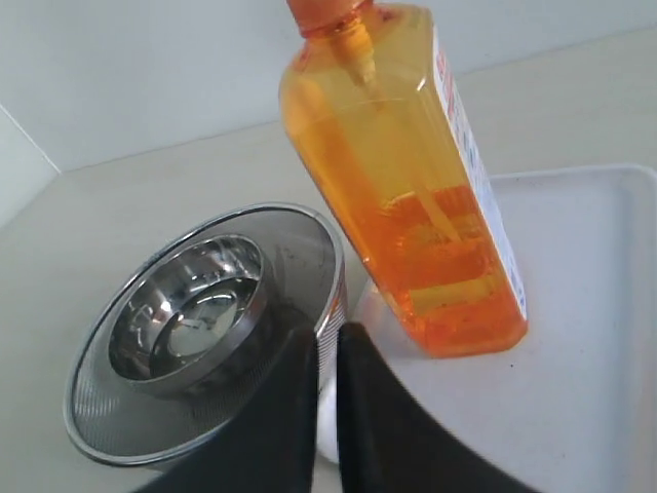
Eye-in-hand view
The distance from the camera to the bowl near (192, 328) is 0.411 meters.
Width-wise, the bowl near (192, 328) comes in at 0.136 meters.
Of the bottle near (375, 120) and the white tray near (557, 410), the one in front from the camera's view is the bottle.
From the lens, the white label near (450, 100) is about 0.246 meters away.
